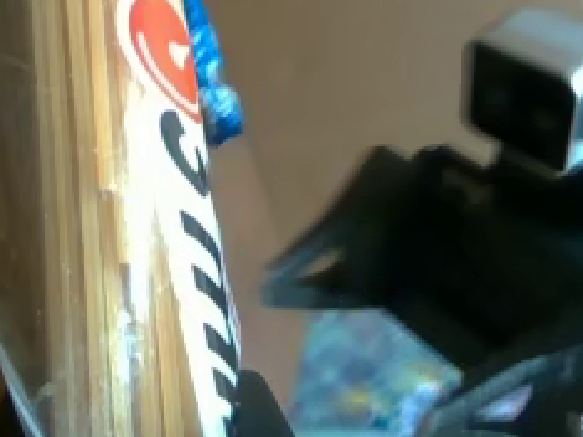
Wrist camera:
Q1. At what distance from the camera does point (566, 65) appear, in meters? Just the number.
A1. 0.259

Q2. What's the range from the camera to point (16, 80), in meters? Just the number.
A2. 0.076

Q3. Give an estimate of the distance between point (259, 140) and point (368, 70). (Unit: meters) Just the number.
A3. 0.165

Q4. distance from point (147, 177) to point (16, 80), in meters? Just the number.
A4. 0.016

